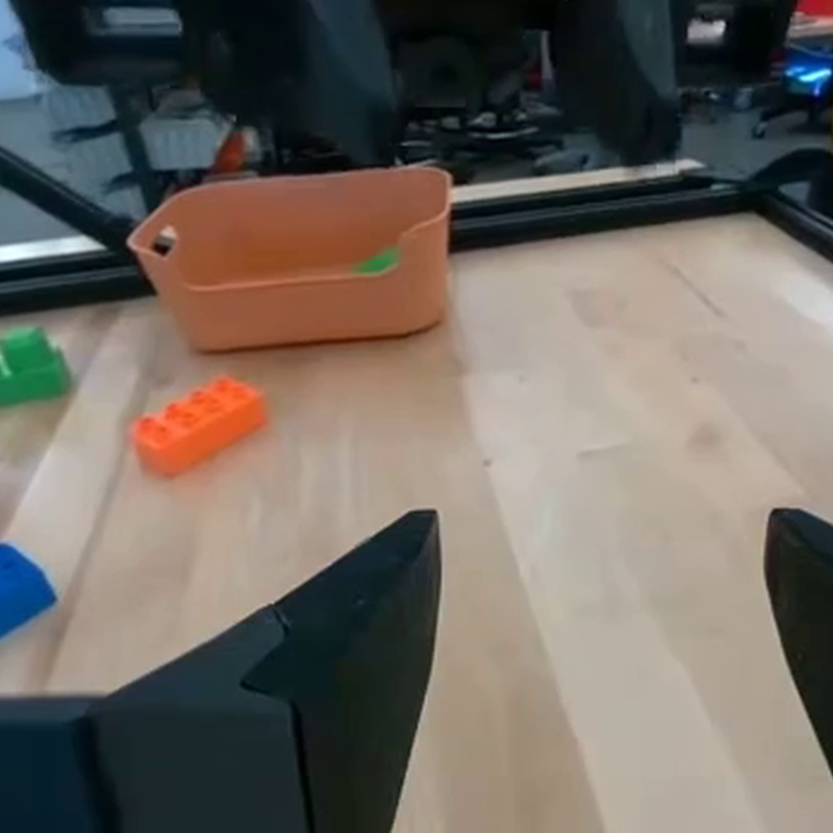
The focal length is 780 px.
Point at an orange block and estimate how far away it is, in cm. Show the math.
Pixel: (206, 418)
Edge pixels: (139, 456), (260, 395)
Span in pixels = √((260 - 139)² + (456 - 395)²) = 136 px
Actual span ≈ 6.8 cm
Distance from the camera = focal length · actual span / span in pixels = 780 · 6.8 / 136 = 39.0 cm
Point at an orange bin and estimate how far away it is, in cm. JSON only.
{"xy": [287, 258], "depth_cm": 56.9}
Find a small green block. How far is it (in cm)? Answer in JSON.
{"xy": [371, 268], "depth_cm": 52.1}
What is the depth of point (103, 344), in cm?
53.9
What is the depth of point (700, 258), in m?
0.606
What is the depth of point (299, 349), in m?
0.514
